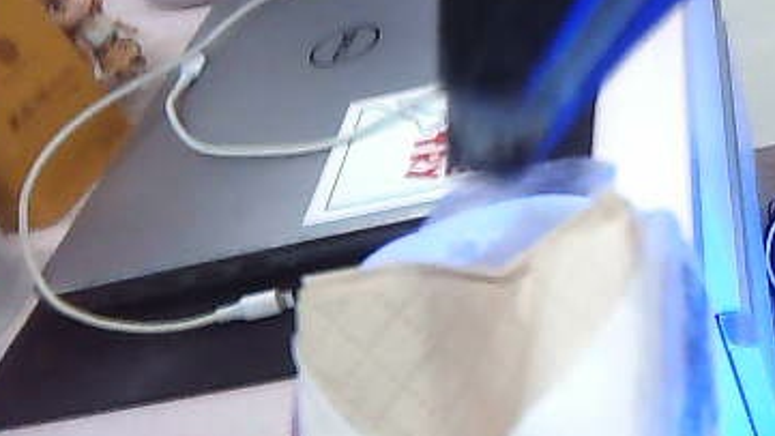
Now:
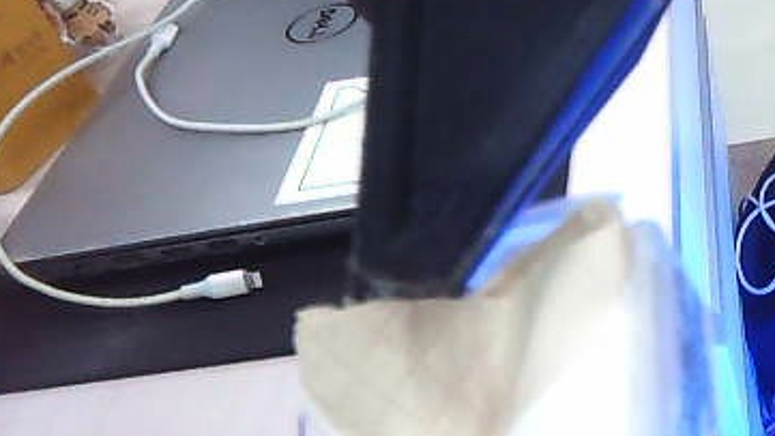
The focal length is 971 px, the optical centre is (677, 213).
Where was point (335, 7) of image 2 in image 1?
[356, 30]
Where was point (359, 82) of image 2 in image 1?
[381, 101]
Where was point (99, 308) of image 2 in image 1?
[137, 334]
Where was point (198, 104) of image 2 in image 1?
[228, 131]
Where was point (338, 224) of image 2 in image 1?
[367, 240]
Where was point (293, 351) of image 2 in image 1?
hidden
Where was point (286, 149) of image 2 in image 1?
[313, 170]
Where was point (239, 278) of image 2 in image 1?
[271, 298]
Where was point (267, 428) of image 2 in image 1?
out of view
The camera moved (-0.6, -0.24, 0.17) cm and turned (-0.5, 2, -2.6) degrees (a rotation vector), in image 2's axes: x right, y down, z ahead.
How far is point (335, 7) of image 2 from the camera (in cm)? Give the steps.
In image 1: (356, 30)
Lens distortion: small
Without the rotation = (356, 30) rotated by (0.5, -2, 2.6) degrees = (326, 4)
Disparity in x = 326 - 335 = -9 px, too small to triangulate
Depth ~ 54.4 cm
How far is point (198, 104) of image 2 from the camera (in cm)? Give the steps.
In image 1: (228, 131)
Lens distortion: small
Without the rotation = (228, 131) rotated by (0.5, -2, 2.6) degrees = (190, 100)
Disparity in x = 190 - 198 = -8 px, too small to triangulate
Depth ~ 49.0 cm
